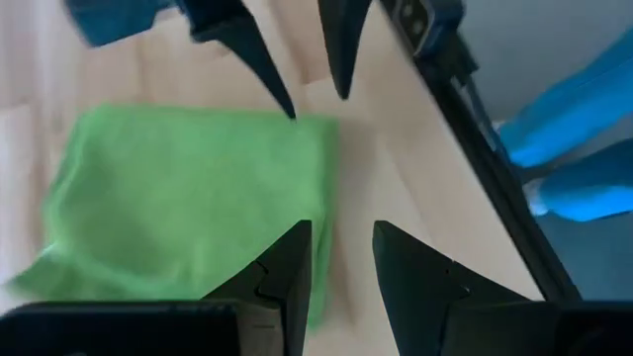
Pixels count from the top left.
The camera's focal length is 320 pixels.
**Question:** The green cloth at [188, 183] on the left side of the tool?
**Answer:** yes

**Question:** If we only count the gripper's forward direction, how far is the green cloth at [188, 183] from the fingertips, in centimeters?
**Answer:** Roughly 13.6 centimeters ahead of the tips.

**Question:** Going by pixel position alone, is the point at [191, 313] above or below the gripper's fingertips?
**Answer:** In the picture, the point at [191, 313] is below the gripper's fingertips.

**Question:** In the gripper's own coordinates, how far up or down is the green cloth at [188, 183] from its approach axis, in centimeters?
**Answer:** It's 3.1 centimeters down.

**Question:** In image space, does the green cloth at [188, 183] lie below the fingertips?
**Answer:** No.

